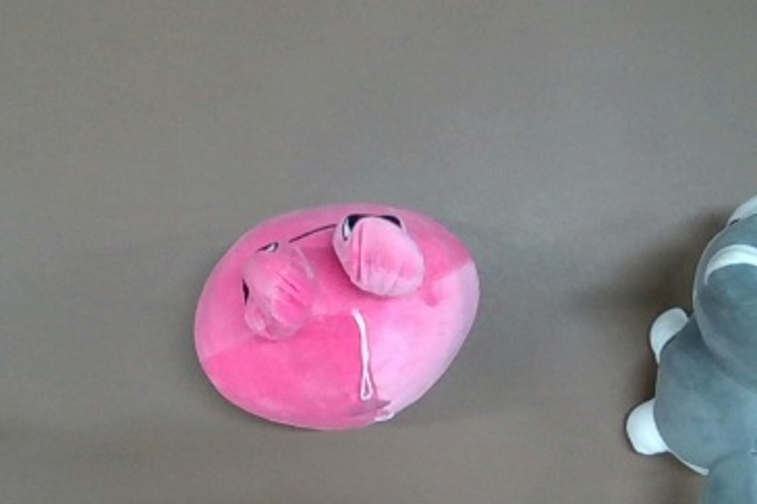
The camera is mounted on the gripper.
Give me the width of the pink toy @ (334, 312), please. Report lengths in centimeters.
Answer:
about 18.0 centimeters
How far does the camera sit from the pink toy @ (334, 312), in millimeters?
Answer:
about 460 millimeters
